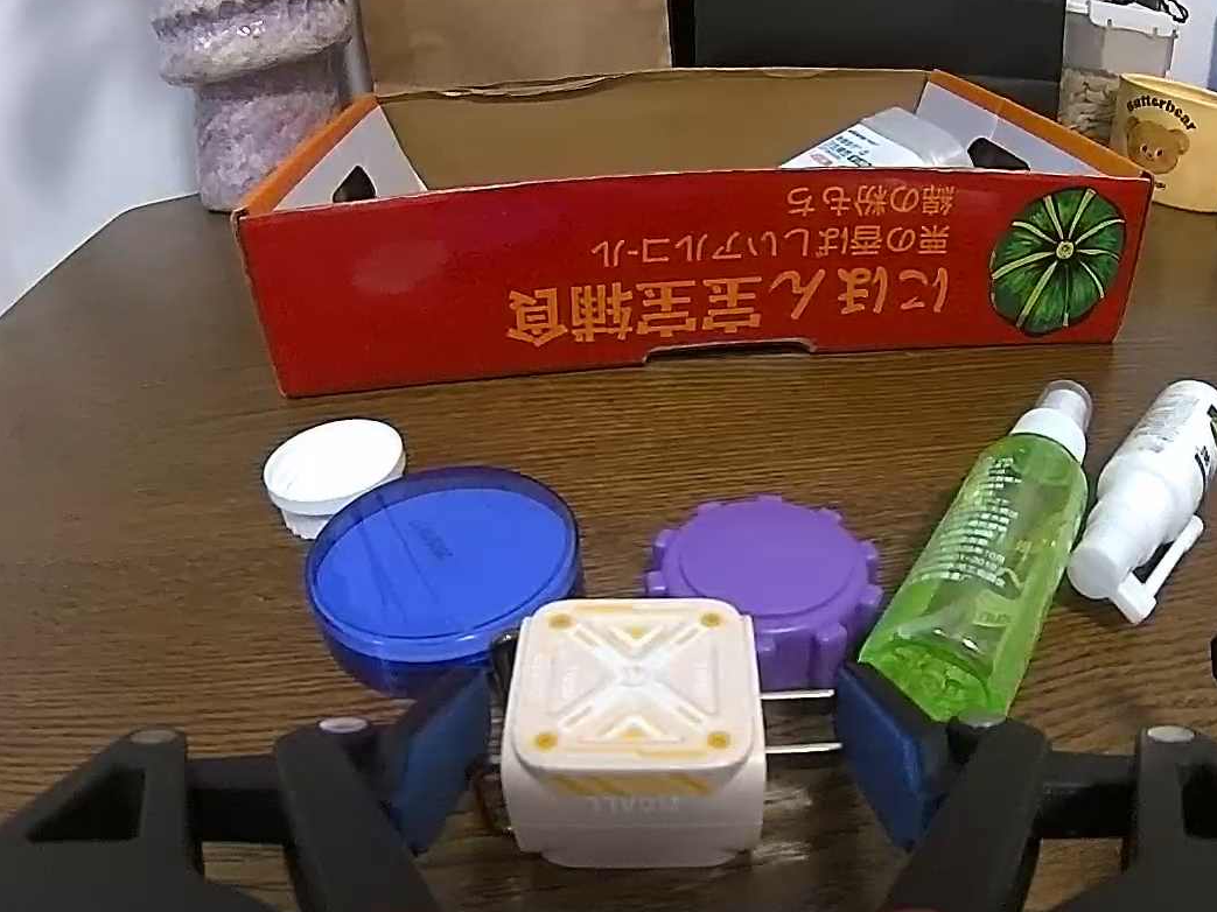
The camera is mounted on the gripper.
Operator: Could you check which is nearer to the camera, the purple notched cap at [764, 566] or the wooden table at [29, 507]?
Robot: purple notched cap
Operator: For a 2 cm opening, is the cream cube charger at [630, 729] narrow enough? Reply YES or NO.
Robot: NO
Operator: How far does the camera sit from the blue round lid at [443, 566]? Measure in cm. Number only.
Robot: 19.6
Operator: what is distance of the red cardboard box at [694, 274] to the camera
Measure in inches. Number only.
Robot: 11.1
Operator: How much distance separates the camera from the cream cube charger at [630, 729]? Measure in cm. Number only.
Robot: 13.0
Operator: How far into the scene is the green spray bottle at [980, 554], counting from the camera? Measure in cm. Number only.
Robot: 16.9
